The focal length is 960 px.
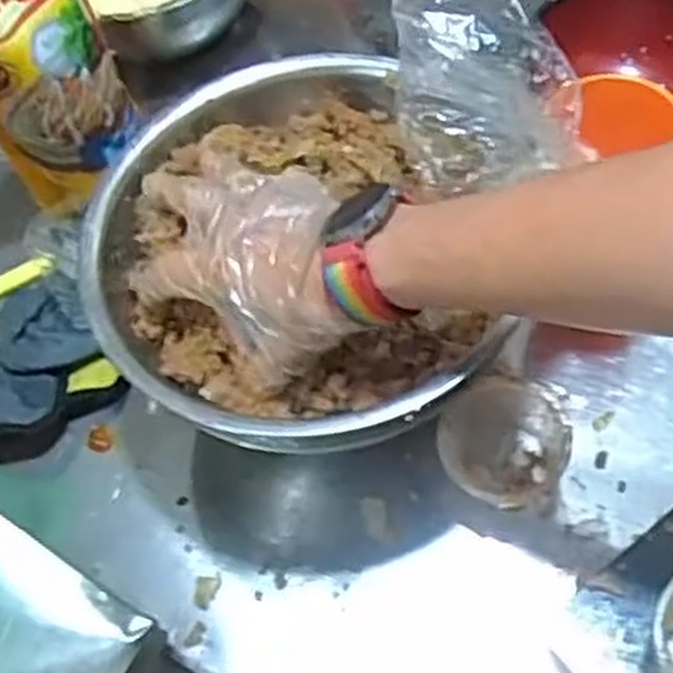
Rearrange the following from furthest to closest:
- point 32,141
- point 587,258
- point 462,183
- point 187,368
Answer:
point 32,141
point 187,368
point 462,183
point 587,258

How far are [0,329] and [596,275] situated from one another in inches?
17.04

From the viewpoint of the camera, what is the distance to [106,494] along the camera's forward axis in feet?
1.97

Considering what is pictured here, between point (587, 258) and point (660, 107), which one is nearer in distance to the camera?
point (587, 258)

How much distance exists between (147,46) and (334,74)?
24.1 centimetres

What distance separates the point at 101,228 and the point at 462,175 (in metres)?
0.20

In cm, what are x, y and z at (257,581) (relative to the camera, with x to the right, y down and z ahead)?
(-4.5, 14.1, 57.0)

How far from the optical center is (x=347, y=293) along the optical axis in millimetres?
427

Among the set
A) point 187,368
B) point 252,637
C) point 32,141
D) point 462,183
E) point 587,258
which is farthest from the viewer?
point 32,141

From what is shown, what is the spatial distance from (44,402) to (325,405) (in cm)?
21.2

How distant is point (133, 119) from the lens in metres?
0.69

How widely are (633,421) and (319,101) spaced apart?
0.27 meters

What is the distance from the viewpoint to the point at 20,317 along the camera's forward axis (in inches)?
25.36

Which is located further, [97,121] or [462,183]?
[97,121]

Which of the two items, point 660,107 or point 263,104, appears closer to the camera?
point 660,107

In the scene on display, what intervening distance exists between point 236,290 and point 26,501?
226mm

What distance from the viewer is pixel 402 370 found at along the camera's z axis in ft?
1.62

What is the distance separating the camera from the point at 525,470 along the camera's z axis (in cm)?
57.4

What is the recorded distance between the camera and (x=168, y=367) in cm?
50.2

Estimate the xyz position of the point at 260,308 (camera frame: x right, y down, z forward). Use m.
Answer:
(-0.036, -0.014, 0.464)

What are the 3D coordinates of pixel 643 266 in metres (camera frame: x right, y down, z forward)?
(0.109, -0.025, 0.333)

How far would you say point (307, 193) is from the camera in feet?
1.66

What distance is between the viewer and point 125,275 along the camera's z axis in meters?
0.54
